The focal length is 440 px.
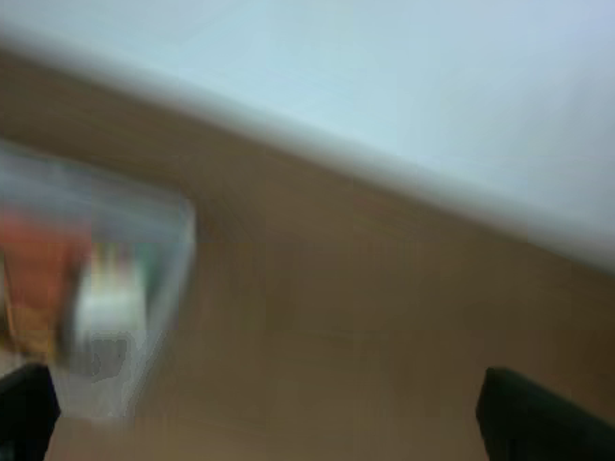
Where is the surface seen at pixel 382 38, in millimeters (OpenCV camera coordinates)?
(85, -222, 518)

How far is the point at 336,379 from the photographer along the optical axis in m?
0.446

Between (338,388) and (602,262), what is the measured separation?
40.7 cm

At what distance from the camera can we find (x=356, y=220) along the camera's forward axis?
572 mm

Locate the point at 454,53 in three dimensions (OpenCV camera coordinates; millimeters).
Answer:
(163, -198, 510)

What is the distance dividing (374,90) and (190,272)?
322 millimetres

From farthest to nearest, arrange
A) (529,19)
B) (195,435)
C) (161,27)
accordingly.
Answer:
(161,27), (529,19), (195,435)

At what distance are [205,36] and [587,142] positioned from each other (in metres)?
0.487

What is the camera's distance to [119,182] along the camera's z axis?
1.741 ft

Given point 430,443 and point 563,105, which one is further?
point 563,105

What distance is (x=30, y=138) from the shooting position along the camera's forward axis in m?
0.543

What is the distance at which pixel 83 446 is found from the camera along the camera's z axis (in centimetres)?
36.3

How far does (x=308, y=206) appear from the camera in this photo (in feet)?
1.872

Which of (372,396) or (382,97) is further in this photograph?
(382,97)

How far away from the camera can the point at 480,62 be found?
510 mm

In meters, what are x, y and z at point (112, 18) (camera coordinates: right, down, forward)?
(-0.273, -0.298, 0.588)

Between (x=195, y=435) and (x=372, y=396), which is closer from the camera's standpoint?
(x=195, y=435)

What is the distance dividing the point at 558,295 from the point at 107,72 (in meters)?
0.693

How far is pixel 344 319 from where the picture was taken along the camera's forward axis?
1.597 ft

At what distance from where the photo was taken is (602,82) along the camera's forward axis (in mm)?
495

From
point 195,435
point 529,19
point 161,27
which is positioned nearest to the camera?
point 195,435

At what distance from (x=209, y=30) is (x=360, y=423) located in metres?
0.500

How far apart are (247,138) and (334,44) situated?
0.568 ft
